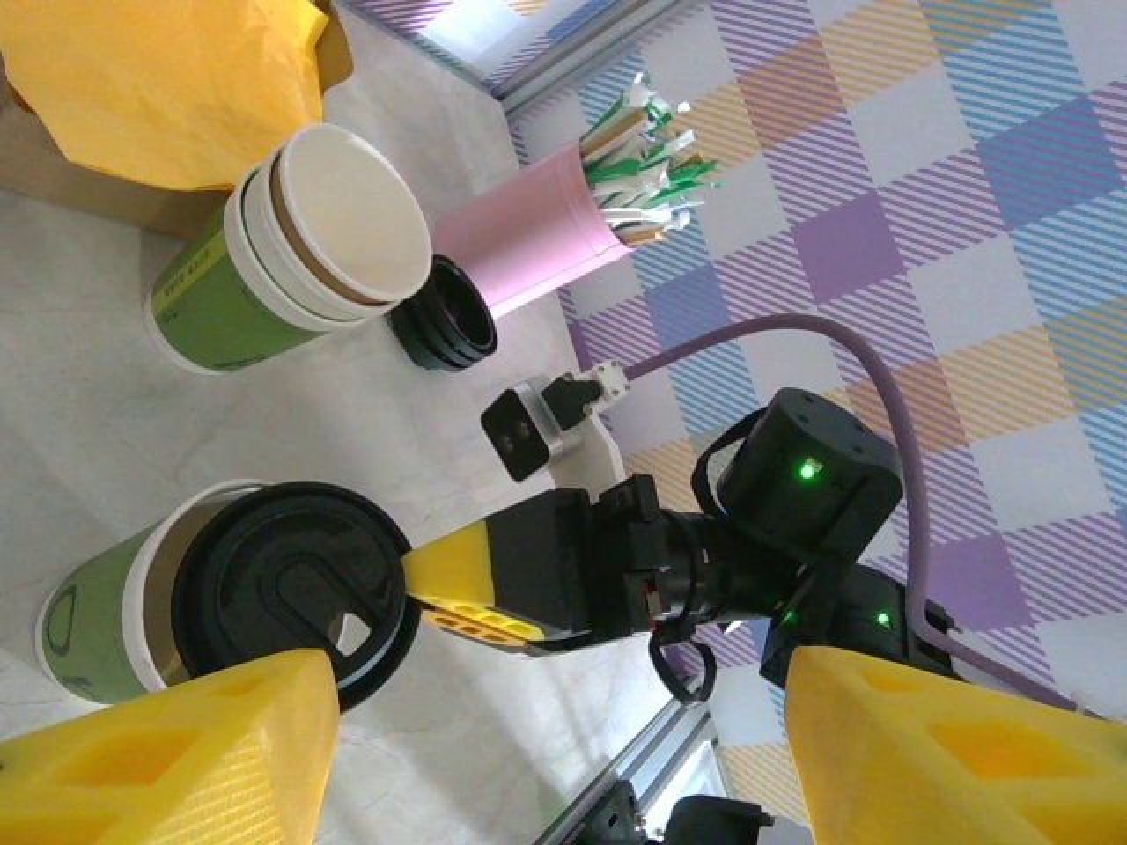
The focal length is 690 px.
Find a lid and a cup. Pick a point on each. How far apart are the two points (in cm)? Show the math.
Lid: at (291, 590), depth ≈ 25.3 cm
Cup: at (97, 617), depth ≈ 24.3 cm
Difference in the image plane ≈ 6.6 cm
Depth difference = 25.3 - 24.3 = 1.0 cm
Straight-line distance = √(difference in the image plane² + depth difference²) = √(6.6² + 1.0²) = 6.7 cm
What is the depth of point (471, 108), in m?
0.76
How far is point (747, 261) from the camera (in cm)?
75.0
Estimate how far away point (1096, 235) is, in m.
0.60
